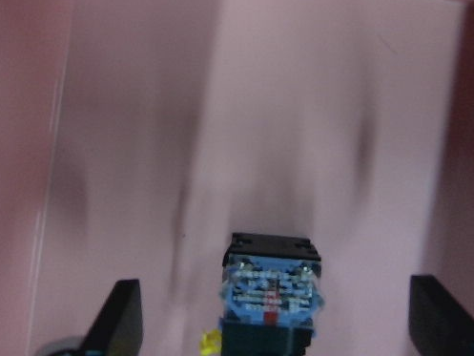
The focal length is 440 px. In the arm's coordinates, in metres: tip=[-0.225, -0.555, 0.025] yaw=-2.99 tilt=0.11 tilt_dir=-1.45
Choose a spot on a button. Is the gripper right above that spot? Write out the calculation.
Button: pixel (271, 293)
Going straight down, the gripper lands at: (272, 287)
Error right in the image ≈ -0.001 m
Error up in the image ≈ 0.001 m
Image right, in the arm's axes = (cos(yaw), sin(yaw)) = (cos(-2.99), sin(-2.99)) = (-0.989, -0.151)
Image up, in the arm's axes = (-sin(yaw), cos(yaw)) = (0.151, -0.989)
Move = error right × image right + error up × image up = -0.001 × (-0.989, -0.151) + 0.001 × (0.151, -0.989) = (0.001, -0.001) m
New position = tip + move = (-0.225, -0.555) + (0.001, -0.001) = (-0.224, -0.556) m
Distance to move = √(0.001² + (-0.001)²) = 0.001 m
Lined up (within 0.02 m)? 0.001 < 0.02, so yes
